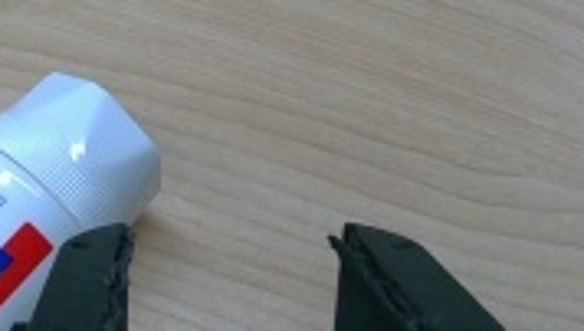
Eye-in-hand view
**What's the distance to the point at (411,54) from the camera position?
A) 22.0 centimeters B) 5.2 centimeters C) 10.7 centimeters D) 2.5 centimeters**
A)

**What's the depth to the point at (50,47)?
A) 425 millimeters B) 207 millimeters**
B)

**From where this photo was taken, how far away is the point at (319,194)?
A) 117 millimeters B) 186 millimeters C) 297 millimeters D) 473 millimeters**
B)

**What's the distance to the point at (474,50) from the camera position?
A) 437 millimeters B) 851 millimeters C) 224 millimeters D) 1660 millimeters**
C)

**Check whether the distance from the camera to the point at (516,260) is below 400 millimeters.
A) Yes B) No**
A)

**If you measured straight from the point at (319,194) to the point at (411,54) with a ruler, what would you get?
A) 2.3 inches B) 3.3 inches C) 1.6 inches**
A)

